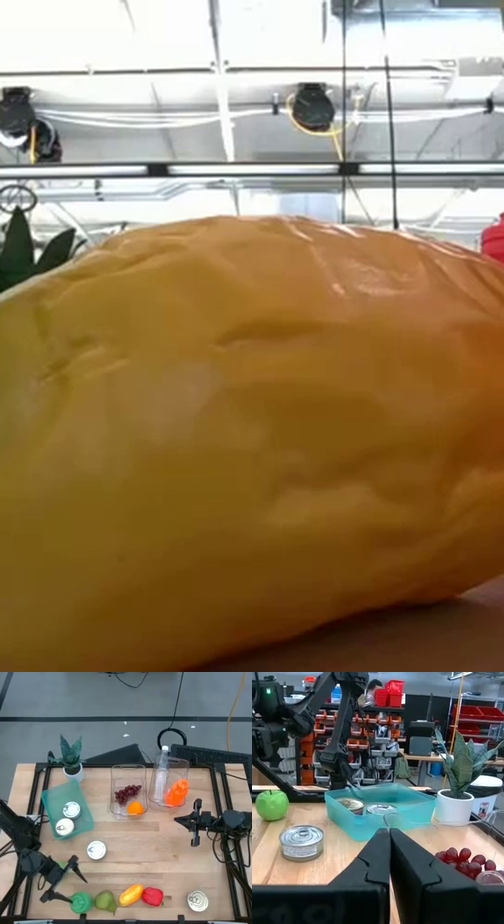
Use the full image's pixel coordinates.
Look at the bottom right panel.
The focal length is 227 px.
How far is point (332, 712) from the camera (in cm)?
219.4
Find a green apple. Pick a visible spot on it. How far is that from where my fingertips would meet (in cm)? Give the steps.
Where the fingertips would meet: pixel (386, 837), depth ≈ 10.9 cm
Green apple: pixel (271, 803), depth ≈ 54.8 cm
Forward = object depth − fingertip depth = 54.8 − 10.9 = 43.9 cm
Right of the fingertips ≈ -23.6 cm
Down from the fingertips ≈ -0.6 cm
Straight-line distance = √(forward² + right² + down²) = √(43.9² + (-23.6)² + (-0.6)²) = 49.8 cm
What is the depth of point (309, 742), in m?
2.530
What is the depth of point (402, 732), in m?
2.399
